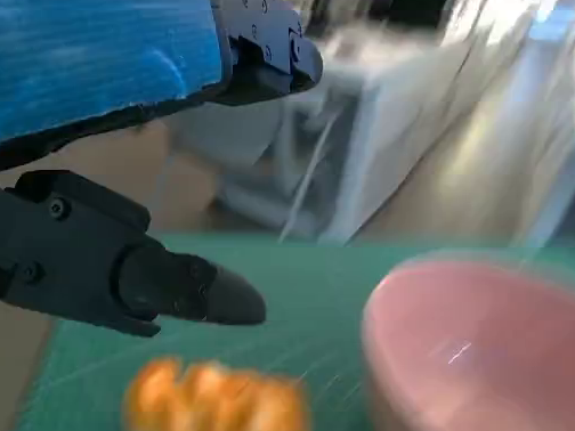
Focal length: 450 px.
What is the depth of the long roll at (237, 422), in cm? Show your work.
Actual size ≈ 11.0 cm
Edge pixels: (124, 411), (310, 430)
Size in the image = √((310 - 124)² + (430 - 411)²) = 187 px
Depth = focal length · actual size / size in the image = 450 · 11.0 / 187 = 26.5 cm
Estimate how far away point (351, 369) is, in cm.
34.7
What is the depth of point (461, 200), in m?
1.747
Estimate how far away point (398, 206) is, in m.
1.672
